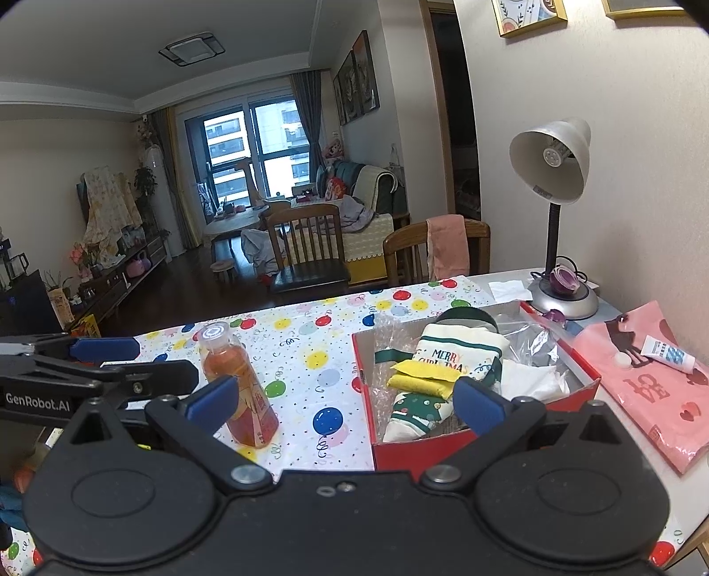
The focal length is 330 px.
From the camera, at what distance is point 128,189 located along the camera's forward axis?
131.58 inches

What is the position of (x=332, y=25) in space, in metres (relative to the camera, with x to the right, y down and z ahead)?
(-0.153, -2.409, 2.128)

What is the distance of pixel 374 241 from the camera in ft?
6.724

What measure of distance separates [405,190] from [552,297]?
1667mm

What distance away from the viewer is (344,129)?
3809 mm

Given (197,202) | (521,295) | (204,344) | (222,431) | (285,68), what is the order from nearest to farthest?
1. (204,344)
2. (222,431)
3. (521,295)
4. (285,68)
5. (197,202)

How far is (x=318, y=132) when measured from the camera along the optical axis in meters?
4.262

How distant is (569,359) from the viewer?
34.4 centimetres

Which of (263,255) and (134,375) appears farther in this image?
(263,255)

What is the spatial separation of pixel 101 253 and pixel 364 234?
281.1 cm

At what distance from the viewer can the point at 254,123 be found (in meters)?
4.151

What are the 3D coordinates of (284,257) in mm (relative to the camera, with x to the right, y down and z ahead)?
(-427, -291, 2122)

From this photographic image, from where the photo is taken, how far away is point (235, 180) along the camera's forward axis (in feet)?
14.683

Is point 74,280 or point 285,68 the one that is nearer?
point 74,280

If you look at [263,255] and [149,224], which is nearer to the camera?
[263,255]

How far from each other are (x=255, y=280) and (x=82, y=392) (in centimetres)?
304.1

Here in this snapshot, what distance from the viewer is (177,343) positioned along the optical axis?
0.713 m

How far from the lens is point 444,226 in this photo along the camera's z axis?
1.161 m

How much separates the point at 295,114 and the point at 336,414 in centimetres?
476.6

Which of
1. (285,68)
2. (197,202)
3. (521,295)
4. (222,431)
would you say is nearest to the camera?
(222,431)

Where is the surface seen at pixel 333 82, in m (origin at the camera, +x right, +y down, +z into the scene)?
(-0.208, -2.812, 3.568)

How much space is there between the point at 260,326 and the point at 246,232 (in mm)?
2055

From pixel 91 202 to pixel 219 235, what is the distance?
1.556m
